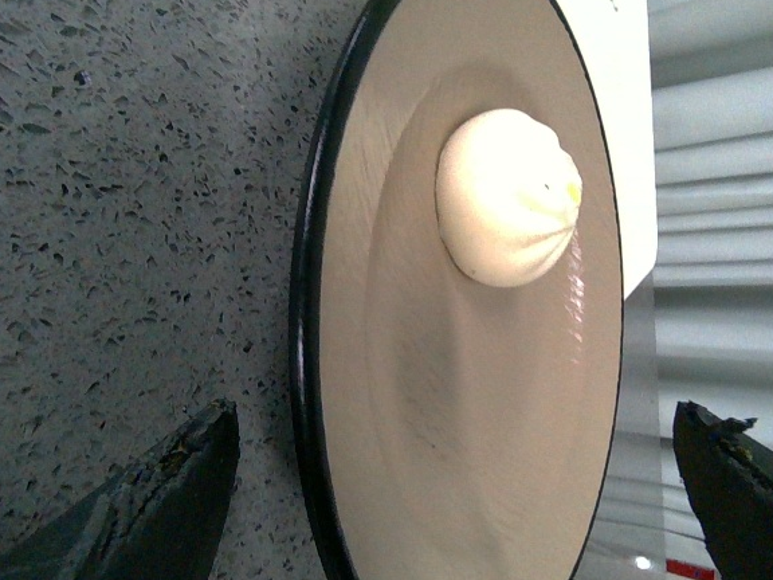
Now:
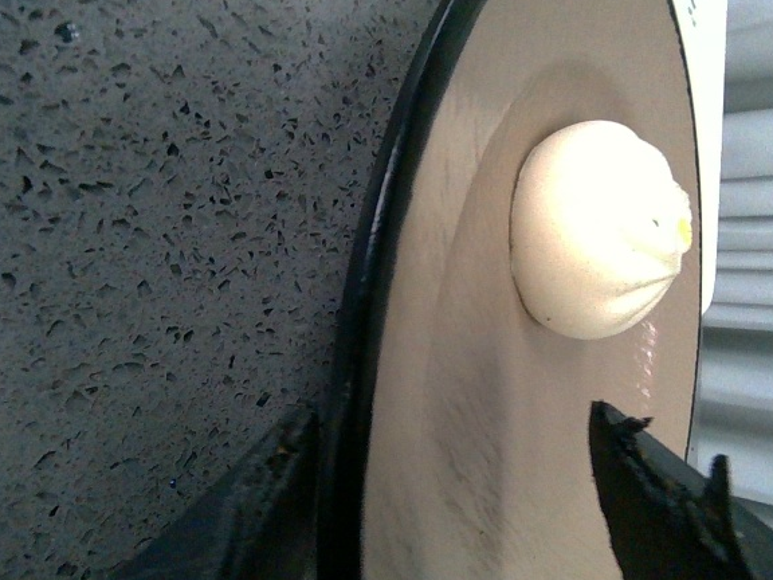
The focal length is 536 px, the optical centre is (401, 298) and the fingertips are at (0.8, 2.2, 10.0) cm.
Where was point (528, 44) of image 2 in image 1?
[429, 52]
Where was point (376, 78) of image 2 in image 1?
[317, 88]
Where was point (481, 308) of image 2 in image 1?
[416, 266]
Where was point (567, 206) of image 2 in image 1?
[476, 179]
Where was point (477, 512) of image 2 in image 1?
[428, 429]
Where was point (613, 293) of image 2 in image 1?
[519, 246]
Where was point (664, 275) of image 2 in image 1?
[560, 229]
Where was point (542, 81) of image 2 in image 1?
[448, 80]
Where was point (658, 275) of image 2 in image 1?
[554, 229]
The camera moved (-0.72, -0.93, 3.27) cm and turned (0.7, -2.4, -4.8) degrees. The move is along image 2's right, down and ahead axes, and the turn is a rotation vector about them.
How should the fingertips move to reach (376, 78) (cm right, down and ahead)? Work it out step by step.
Match in image 1: (317, 88)
Lens distortion: small
Without the rotation = (317, 88) rotated by (-0.7, 2.4, 4.8) degrees = (358, 91)
Parallax in x = 358 - 376 = -18 px
Pixels from centre = 358 - 401 = -43 px
Depth = (focal length · move right - pixels from centre · move ahead) / parallax = (536 · (-0.72) - (-43) · 3.27) / (-18) = (-385.92 - (-140.61)) / (-18) = -245.31 / (-18) = 13.6 cm
Right of the camera = (x - centre x) · depth / focal length = (376 - 401) · 13.6 / 536 = -0.6 cm
Down from the camera = (y - centre y) · depth / focal length = (78 - 298) · 13.6 / 536 = -5.6 cm
Offset = (right, down, depth) - fingertips = (-0.6, -5.6, 13.6) - (0.8, 2.2, 10.0) = (-1.4, -7.8, 3.6) cm
If I closed now, would that point be between the fingertips? no
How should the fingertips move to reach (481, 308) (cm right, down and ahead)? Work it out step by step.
Match in image 1: (416, 266)
Lens distortion: small
Without the rotation = (416, 266) rotated by (-0.7, 2.4, 4.8) degrees = (441, 275)
Parallax in x = 441 - 481 = -40 px
Pixels from centre = 441 - 401 = 40 px
Depth = (focal length · move right - pixels from centre · move ahead) / parallax = (536 · (-0.72) - 40 · 3.27) / (-40) = (-385.92 - 130.8) / (-40) = -516.72 / (-40) = 12.9 cm
Right of the camera = (x - centre x) · depth / focal length = (481 - 401) · 12.9 / 536 = 1.9 cm
Down from the camera = (y - centre y) · depth / focal length = (308 - 298) · 12.9 / 536 = 0.2 cm
Offset = (right, down, depth) - fingertips = (1.9, 0.2, 12.9) - (0.8, 2.2, 10.0) = (1.1, -2.0, 2.9) cm
If I closed now, would that point be between the fingertips? no
